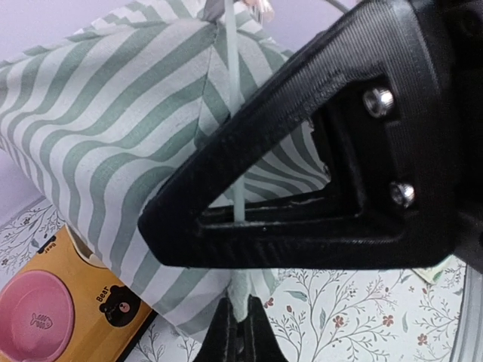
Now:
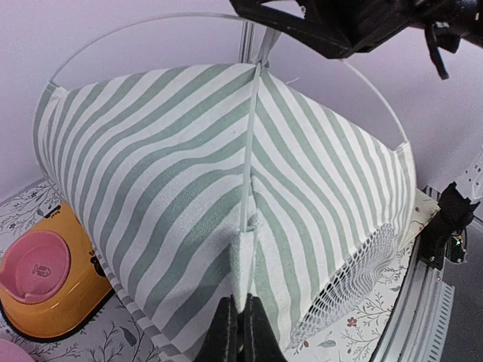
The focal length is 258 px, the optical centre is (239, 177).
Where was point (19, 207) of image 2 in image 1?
[11, 238]
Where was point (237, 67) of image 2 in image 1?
moved
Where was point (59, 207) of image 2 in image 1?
[54, 237]
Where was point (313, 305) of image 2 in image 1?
out of view
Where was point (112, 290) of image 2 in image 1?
[132, 341]
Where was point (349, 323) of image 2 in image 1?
[420, 342]
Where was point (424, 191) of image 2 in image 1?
hidden
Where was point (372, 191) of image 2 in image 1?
out of view
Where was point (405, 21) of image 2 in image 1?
moved
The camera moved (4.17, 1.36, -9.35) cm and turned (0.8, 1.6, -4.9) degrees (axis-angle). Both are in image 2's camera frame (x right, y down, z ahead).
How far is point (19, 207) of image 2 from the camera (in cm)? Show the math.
In image 1: (11, 238)
Lens distortion: too large to triangulate
Estimated depth ≈ 40.9 cm
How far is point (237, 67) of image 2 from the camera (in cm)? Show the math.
In image 1: it moved, so can't triangulate
Estimated depth ≈ 16.4 cm
